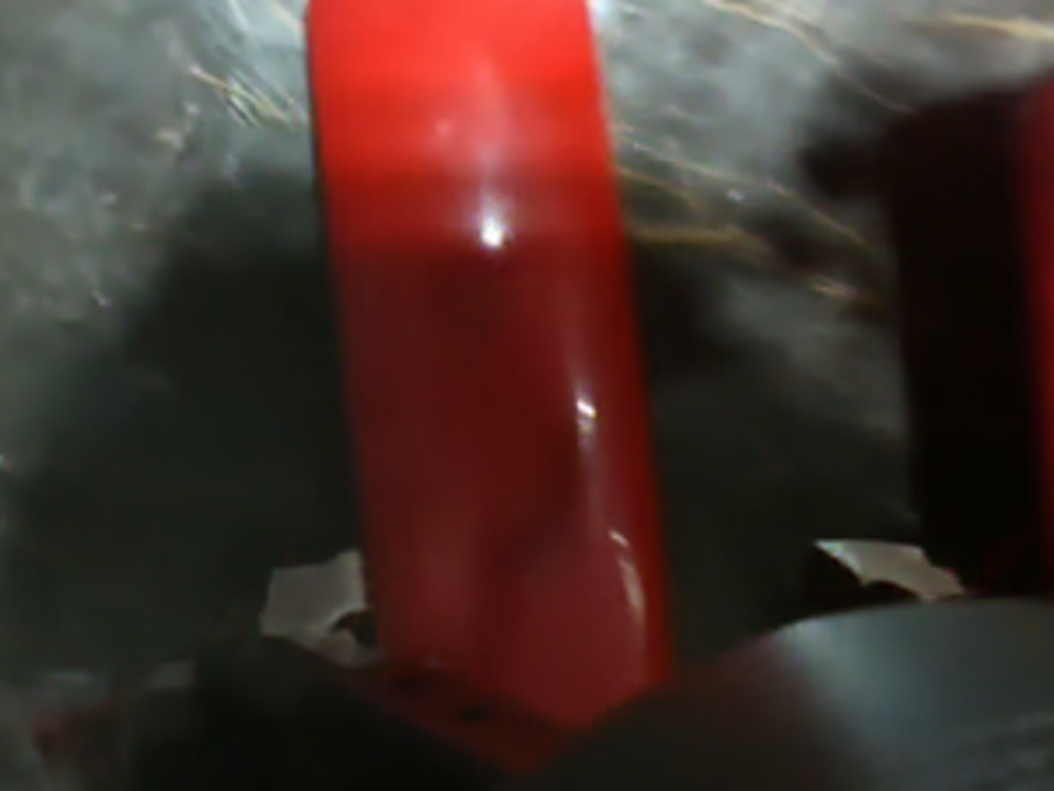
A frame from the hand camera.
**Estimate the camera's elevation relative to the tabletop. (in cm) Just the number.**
29.2

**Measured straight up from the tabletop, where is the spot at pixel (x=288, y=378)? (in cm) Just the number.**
0.0

